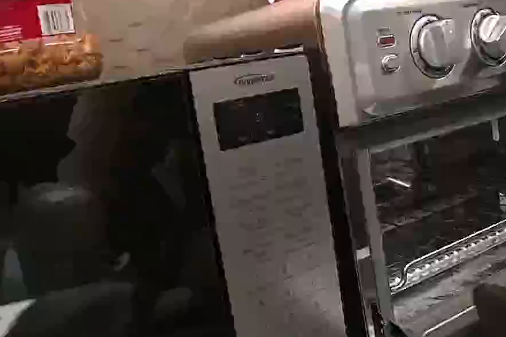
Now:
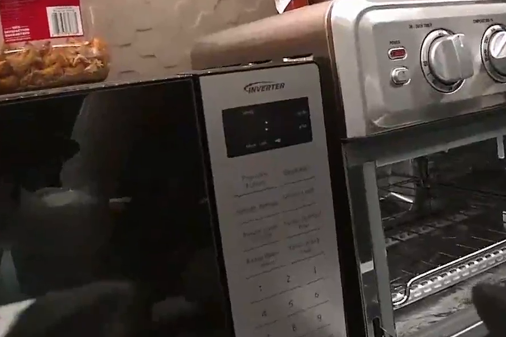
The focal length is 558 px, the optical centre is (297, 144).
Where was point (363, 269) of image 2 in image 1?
[360, 256]
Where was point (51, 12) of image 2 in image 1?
[42, 11]
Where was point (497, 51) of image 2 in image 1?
[487, 35]
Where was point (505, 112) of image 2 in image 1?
[498, 96]
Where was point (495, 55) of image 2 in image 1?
[485, 40]
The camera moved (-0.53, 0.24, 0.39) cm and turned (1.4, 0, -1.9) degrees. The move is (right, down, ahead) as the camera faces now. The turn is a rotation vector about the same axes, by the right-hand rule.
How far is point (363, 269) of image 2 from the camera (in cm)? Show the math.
Same point in image 1: (360, 256)
Lens distortion: small
Corrected for the turn = (360, 256) rotated by (-1.4, 0, 1.9) degrees = (356, 272)
Parallax in x = 356 - 363 = -7 px, too small to triangulate
Estimated depth ≈ 43.1 cm
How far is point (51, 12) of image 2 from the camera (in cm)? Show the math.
Same point in image 1: (42, 11)
Lens distortion: too large to triangulate
Estimated depth ≈ 49.5 cm
